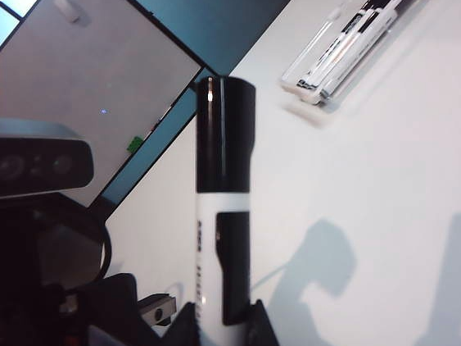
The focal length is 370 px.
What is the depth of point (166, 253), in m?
0.463
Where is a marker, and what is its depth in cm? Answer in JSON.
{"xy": [225, 97], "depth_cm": 9.7}
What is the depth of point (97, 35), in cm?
214.4
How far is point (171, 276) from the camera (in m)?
0.417
